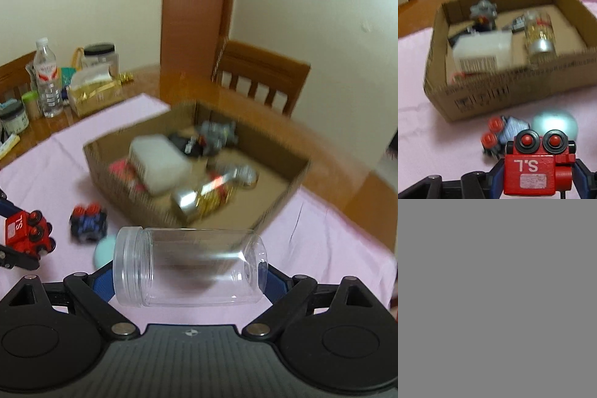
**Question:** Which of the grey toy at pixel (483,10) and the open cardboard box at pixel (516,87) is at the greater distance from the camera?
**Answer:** grey toy

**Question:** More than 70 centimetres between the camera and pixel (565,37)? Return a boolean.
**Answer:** False

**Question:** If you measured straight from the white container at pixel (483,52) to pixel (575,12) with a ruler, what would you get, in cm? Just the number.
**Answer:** 19.1

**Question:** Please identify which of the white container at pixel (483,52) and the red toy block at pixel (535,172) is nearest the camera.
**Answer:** red toy block

